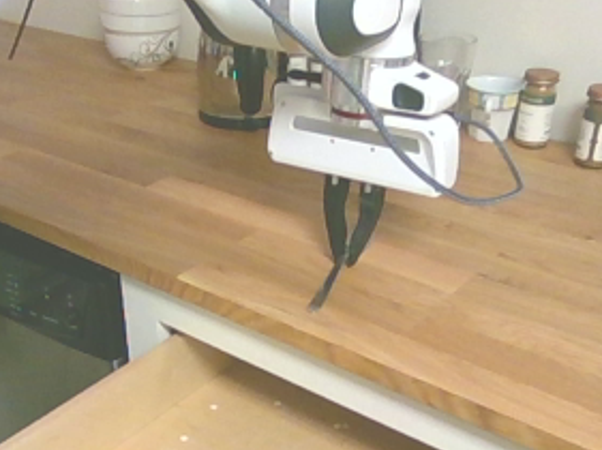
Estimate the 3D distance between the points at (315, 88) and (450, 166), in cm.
16.0
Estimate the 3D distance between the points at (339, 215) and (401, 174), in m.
0.089
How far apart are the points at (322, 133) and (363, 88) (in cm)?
7.9
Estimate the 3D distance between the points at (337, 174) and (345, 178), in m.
0.010
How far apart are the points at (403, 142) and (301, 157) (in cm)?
11.5
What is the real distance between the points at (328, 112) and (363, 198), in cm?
9.2
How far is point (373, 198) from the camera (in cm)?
84.1
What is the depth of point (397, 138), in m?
0.799
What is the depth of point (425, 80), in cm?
77.2
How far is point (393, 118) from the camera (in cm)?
78.0
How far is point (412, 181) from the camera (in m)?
0.803
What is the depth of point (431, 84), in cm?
76.7
